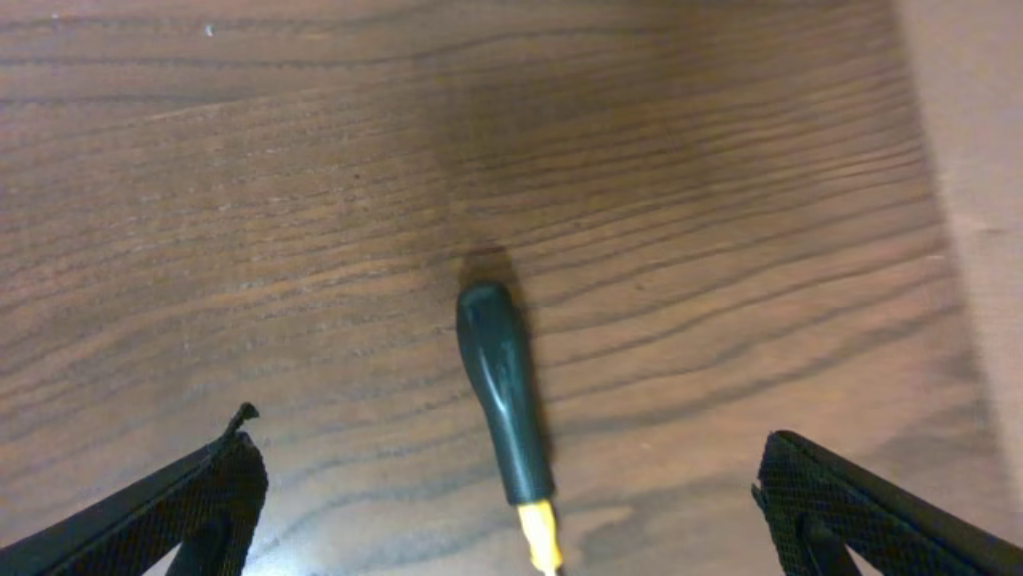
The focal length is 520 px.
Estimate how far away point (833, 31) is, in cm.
20.8
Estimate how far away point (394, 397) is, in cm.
18.4
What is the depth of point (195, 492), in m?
0.078
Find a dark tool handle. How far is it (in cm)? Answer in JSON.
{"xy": [491, 327], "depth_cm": 17.1}
